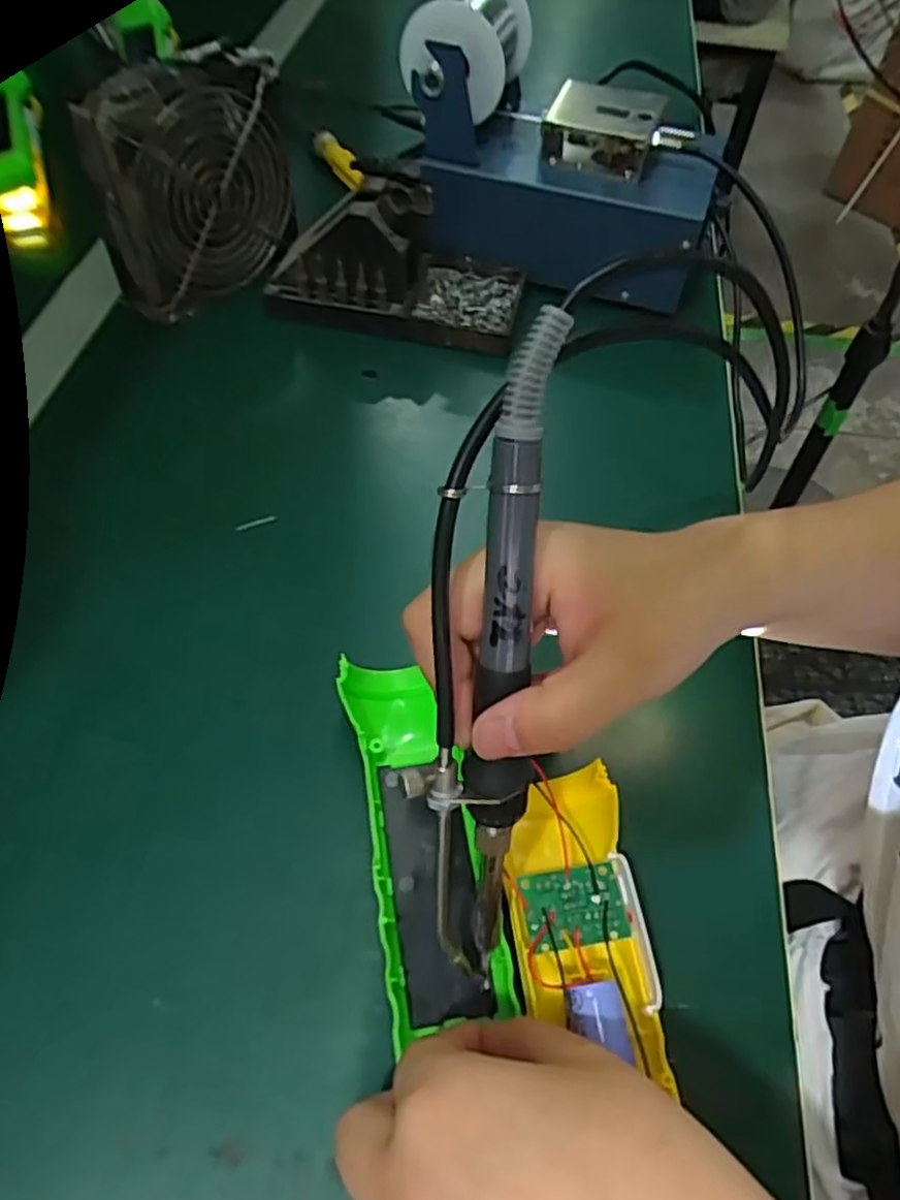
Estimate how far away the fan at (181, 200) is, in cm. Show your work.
Edges: (152, 58), (216, 299)
Actual size ≈ 15.5 cm
Size in pixels = √((216 - 152)² + (299 - 58)²) = 249 px
Focal length ≈ 740 px
Distance from the camera = focal length × actual size / size in pixels = 740 × 15.5 / 249 = 46.1 cm
